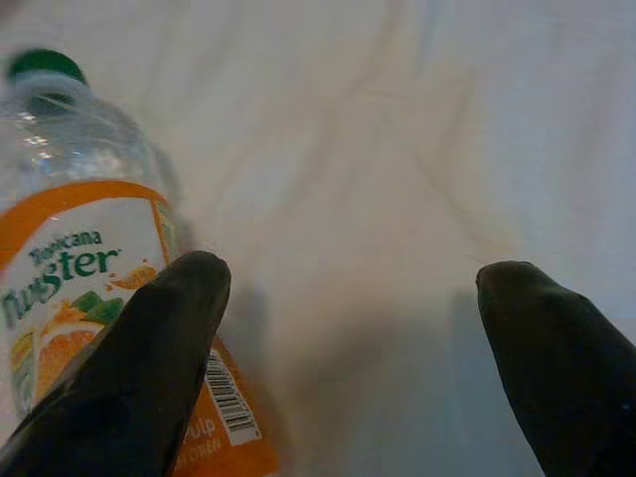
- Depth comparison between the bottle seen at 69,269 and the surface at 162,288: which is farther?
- the bottle seen at 69,269
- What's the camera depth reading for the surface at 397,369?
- 0.130 metres
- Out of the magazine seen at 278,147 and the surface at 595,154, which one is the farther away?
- no magazine in view
